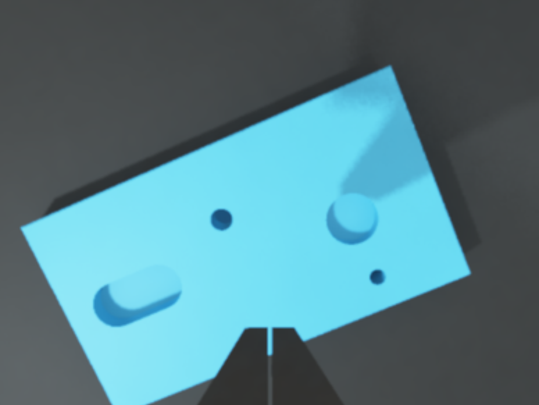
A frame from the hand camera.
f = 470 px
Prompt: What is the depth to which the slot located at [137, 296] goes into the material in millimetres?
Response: 7

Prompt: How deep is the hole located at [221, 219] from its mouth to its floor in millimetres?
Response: 11

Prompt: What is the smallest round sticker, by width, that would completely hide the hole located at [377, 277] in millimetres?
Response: 6

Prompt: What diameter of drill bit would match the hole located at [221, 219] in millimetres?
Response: 8

